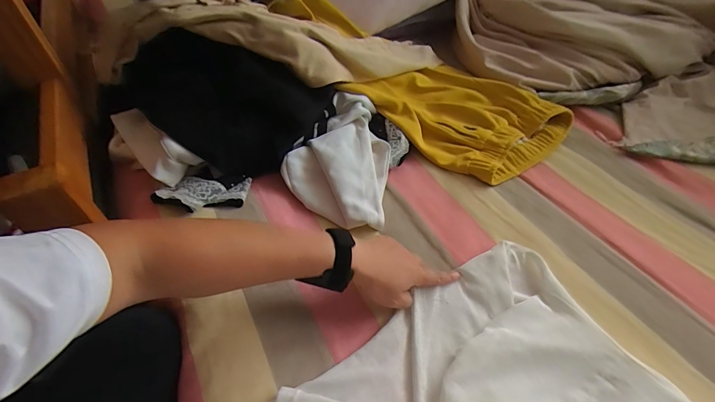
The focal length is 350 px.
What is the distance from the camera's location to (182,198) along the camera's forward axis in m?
0.570

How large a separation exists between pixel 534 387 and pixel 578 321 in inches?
4.67

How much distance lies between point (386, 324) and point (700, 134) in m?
0.773

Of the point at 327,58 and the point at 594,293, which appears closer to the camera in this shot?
the point at 594,293

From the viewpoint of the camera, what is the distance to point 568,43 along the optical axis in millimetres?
791

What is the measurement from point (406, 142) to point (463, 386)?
0.434 meters

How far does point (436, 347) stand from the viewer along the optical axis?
44.8 cm

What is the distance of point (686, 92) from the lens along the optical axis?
78.1cm

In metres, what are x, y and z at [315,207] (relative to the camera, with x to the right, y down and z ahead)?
(-0.071, 0.011, 0.597)

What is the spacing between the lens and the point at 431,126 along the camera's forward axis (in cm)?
73.7

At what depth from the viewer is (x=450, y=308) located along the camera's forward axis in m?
0.488

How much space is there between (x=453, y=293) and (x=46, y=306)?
441 millimetres

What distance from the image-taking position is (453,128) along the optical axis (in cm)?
73.1

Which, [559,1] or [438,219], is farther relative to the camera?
[559,1]

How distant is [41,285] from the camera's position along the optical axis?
23.8 cm

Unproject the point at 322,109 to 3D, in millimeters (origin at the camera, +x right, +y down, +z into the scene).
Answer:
(-67, -175, 680)

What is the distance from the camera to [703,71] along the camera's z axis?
2.646ft

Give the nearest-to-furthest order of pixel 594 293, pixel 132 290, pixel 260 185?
pixel 132 290 → pixel 594 293 → pixel 260 185

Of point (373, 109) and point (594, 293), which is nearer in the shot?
point (594, 293)

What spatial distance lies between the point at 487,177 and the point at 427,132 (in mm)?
156

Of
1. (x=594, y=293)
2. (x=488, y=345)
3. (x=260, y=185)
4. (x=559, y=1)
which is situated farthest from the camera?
(x=559, y=1)

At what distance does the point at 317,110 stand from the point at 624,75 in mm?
693

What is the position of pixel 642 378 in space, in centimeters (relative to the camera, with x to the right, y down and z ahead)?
(33.1, 20.6, 41.0)
